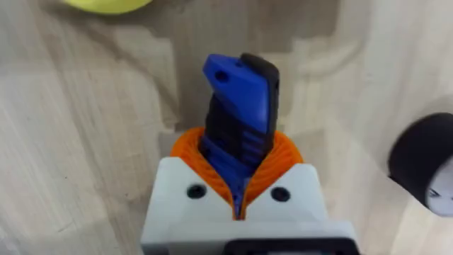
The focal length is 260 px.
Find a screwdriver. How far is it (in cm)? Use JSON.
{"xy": [241, 106], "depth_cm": 15.3}
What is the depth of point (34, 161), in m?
0.20
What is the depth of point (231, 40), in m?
0.19
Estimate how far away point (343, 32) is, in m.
0.20
